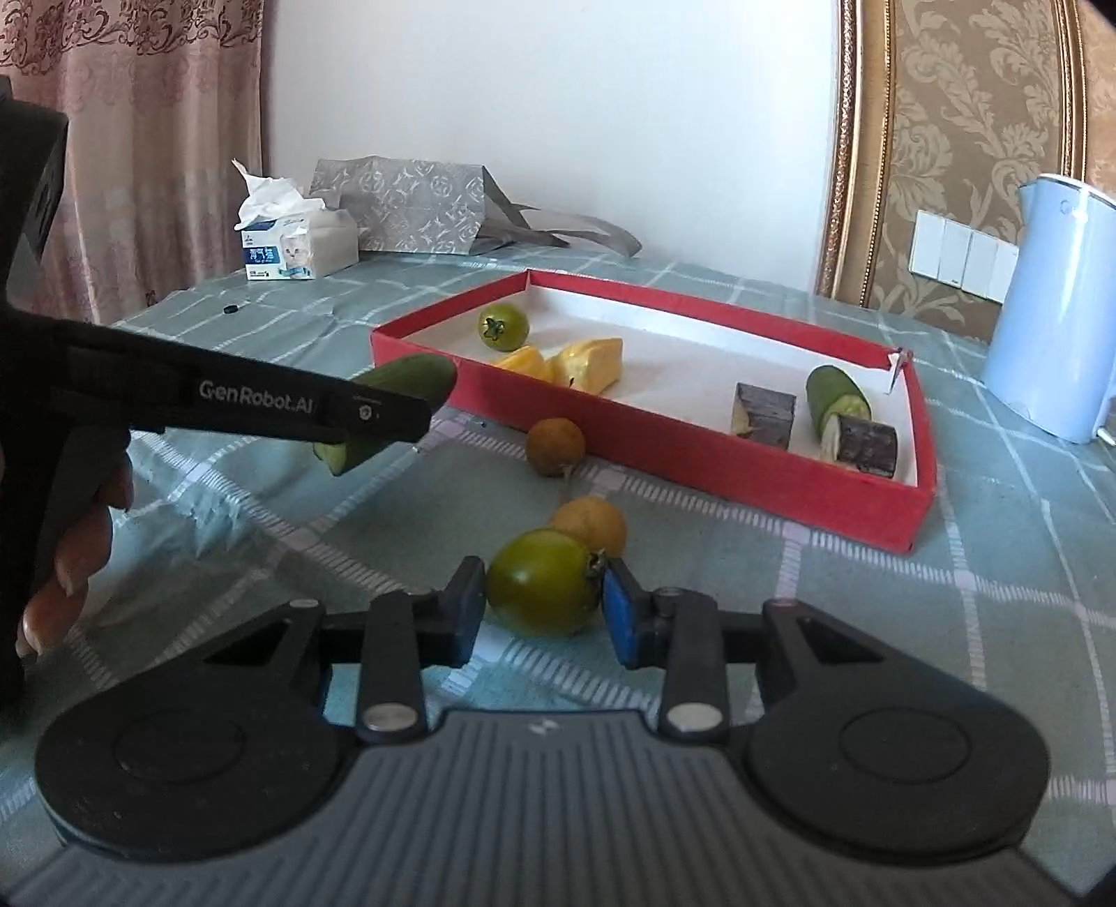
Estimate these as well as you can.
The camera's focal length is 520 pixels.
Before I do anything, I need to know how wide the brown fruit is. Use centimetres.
roughly 2.8 centimetres
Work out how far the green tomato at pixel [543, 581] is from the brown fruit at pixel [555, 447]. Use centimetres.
roughly 10.9 centimetres
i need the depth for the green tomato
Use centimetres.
roughly 12.7 centimetres
